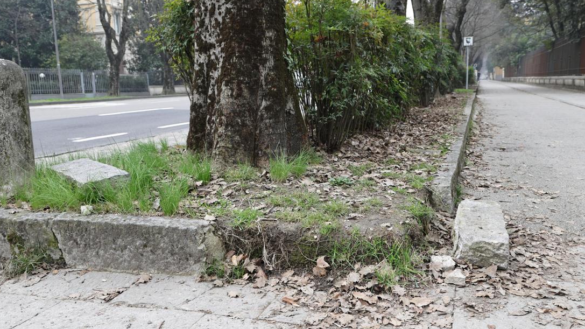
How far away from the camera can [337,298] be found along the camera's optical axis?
114 inches

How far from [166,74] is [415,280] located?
39.6 metres

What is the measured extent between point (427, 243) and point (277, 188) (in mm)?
1380

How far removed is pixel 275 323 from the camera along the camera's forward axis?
2.66m

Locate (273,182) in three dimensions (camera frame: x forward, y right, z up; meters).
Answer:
(4.44, -0.17, -0.16)

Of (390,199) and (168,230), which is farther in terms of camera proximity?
(390,199)

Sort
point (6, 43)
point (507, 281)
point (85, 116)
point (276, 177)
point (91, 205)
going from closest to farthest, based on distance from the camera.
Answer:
point (507, 281) → point (91, 205) → point (276, 177) → point (85, 116) → point (6, 43)

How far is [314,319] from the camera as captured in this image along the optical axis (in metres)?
2.68

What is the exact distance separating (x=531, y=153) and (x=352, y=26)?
377cm

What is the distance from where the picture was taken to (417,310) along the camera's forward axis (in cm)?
272

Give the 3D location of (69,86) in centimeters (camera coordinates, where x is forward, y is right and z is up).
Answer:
(3330, -1550, 543)

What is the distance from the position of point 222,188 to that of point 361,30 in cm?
276

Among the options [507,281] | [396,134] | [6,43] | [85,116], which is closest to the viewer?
[507,281]

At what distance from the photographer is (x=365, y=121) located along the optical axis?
7.08 metres

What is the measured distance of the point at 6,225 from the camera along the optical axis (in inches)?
144

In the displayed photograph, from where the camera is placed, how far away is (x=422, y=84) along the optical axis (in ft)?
40.8

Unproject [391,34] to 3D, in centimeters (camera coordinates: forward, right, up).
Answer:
(723, 150, 197)

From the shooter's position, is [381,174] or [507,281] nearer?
[507,281]

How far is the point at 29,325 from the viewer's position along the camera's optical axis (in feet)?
9.09

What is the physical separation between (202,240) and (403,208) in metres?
1.54

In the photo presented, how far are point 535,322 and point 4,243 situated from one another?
12.1ft

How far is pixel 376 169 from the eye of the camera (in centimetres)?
512

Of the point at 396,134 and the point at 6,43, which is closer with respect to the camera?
the point at 396,134
